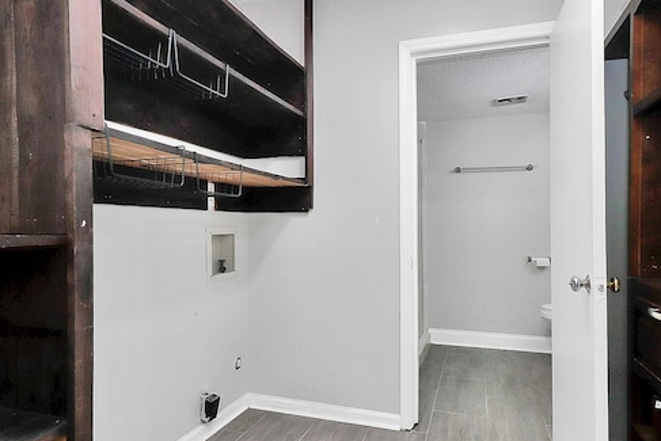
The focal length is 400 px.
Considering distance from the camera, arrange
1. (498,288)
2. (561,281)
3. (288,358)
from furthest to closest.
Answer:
(498,288)
(288,358)
(561,281)

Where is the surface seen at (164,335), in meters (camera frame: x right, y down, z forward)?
(-0.77, 0.54, 1.85)

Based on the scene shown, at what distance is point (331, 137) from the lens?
93.0 inches

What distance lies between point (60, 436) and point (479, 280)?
3.80 meters

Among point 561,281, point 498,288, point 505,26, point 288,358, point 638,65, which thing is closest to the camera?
point 638,65

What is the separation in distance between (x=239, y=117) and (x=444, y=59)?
1.19 m

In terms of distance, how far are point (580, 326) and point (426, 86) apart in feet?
7.51

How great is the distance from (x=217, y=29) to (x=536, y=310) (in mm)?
3528

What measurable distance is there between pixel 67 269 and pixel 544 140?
13.3ft

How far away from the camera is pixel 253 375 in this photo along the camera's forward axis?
2501 millimetres

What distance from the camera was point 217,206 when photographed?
2268mm

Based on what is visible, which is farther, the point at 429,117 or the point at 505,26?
the point at 429,117

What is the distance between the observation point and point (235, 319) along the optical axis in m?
2.40

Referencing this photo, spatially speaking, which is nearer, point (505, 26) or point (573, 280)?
point (573, 280)

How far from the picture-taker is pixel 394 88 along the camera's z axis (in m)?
2.24

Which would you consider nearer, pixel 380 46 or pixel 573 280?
pixel 573 280

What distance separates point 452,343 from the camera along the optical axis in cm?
392

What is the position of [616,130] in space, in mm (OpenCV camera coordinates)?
(1199, -373, 1654)

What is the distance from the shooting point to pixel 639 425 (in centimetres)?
136

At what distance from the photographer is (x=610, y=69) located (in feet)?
5.64

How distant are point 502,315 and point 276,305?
2.45 meters

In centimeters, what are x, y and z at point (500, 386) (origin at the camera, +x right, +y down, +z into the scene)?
(122, 119, 280)

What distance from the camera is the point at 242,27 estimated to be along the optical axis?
6.02 feet
